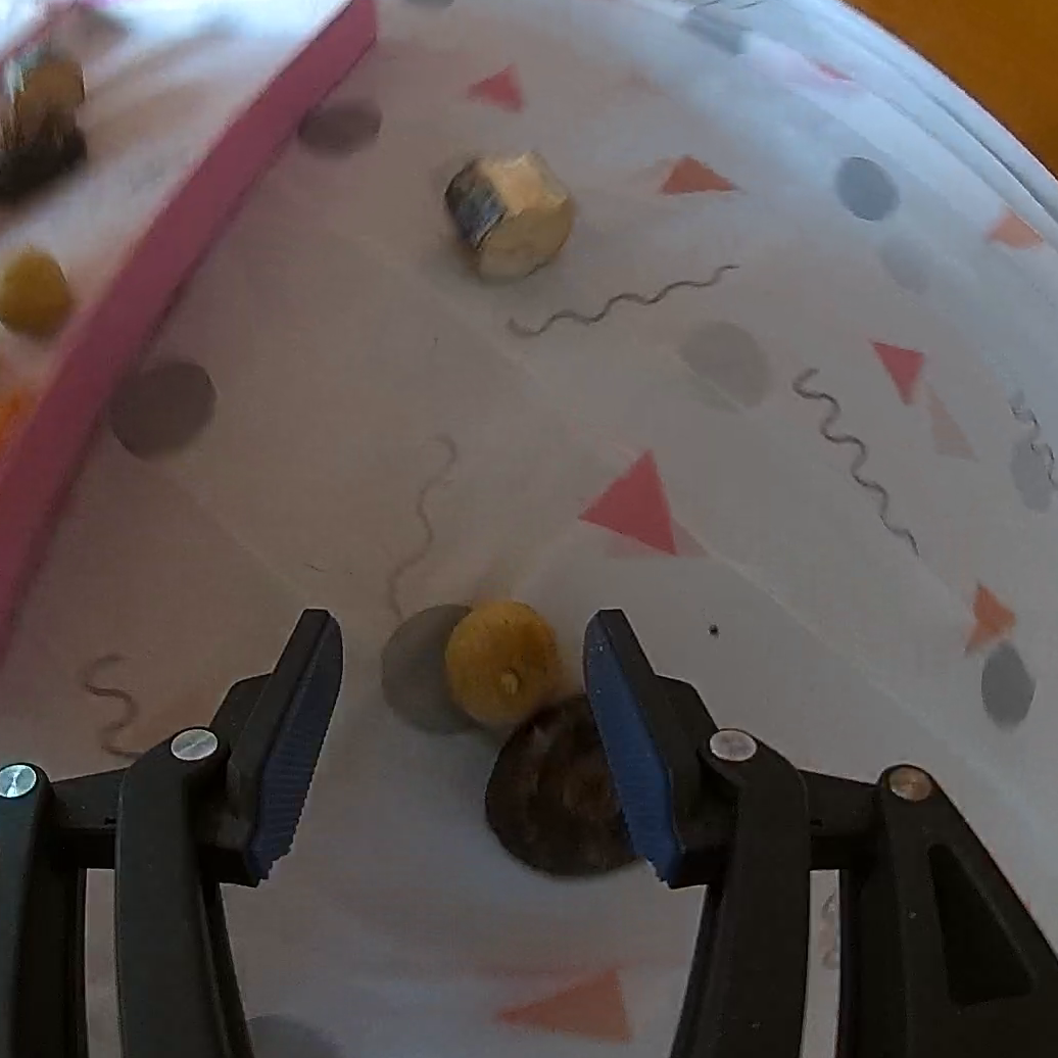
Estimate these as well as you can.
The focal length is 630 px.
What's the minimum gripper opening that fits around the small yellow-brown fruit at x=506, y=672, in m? I'd estimate 0.025 metres.
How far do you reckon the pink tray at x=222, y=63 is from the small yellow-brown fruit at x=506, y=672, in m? 0.268 metres
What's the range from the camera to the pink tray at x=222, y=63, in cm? About 22.6 centimetres from the camera.
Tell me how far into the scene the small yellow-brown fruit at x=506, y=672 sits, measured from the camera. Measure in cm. It's roughly 12.6 centimetres from the lens.
